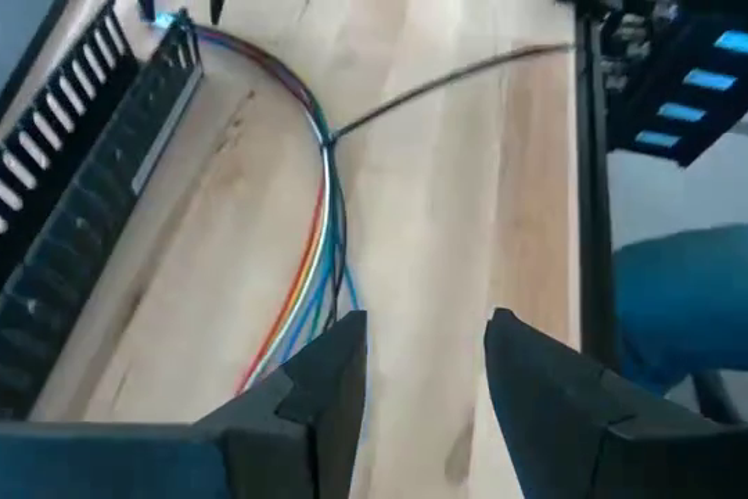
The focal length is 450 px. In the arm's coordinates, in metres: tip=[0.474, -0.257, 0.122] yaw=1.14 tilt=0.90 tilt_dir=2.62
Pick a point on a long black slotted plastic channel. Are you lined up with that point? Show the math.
Long black slotted plastic channel: pixel (4, 330)
Where the gripper would land if lowered vertically: (375, 427)
Gap right in the image ≈ -0.163 m
Gap up in the image ≈ 0.030 m
Image right, in the arm's axes = (cos(yaw), sin(yaw)) = (cos(1.14), sin(1.14)) = (0.418, 0.909)
Image up, in the arm's axes = (-sin(yaw), cos(yaw)) = (-0.909, 0.418)
Move = gap right × image right + gap up × image up = -0.163 × (0.418, 0.909) + 0.030 × (-0.909, 0.418) = (-0.095, -0.136) m
Target = tip + move = (0.474, -0.257) + (-0.095, -0.136) = (0.379, -0.393) m
Length of the move = √((-0.095)² + (-0.136)²) = 0.166 m
Lined up (within 0.02 m)? 0.166 ≥ 0.02, so no
